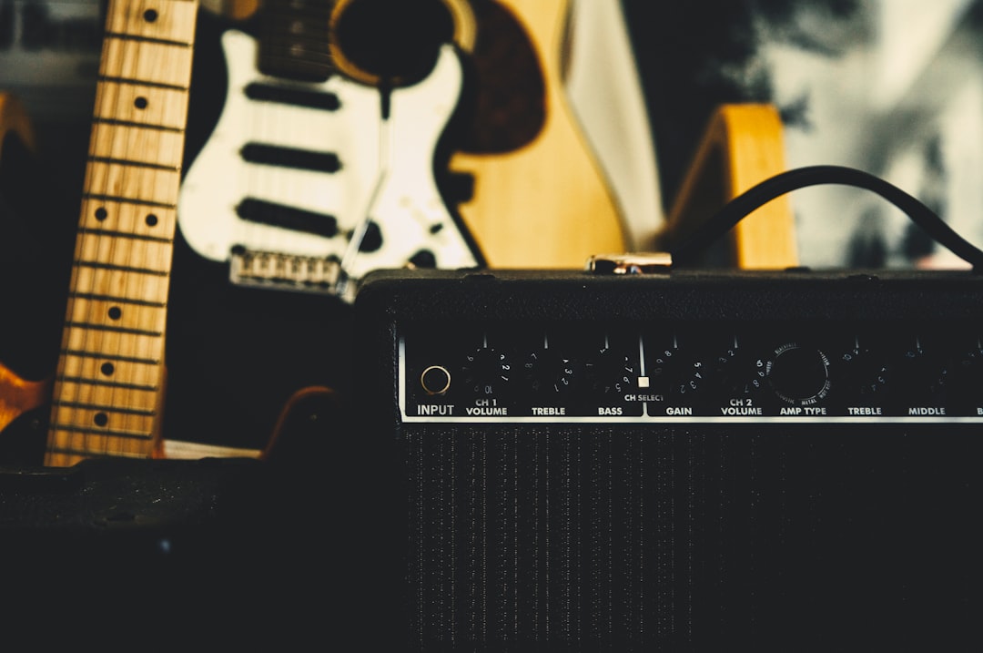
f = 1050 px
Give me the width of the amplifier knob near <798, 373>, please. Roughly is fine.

3 centimetres.

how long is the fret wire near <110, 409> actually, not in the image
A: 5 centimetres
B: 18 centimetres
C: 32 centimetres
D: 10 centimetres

A: 5 centimetres

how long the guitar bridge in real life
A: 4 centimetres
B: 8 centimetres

B: 8 centimetres

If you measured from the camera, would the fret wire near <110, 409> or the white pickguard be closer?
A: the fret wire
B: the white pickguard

A: the fret wire

